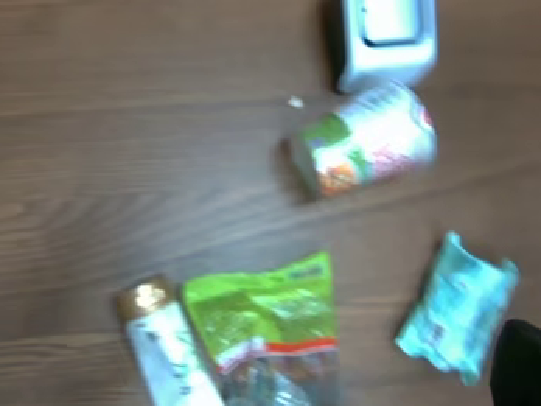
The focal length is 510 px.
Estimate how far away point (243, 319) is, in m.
0.445
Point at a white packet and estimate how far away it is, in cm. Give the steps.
Pixel: (445, 336)
Endpoints: (434, 366), (484, 261)
Span in pixels = sqrt((484 - 434)^2 + (366 - 261)^2) = 116 px
Actual span ≈ 11.0 cm
Distance from the camera = focal length * actual span / span in pixels = 510 * 11.0 / 116 = 48.4 cm
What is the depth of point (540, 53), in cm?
59.4
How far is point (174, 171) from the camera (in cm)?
50.2
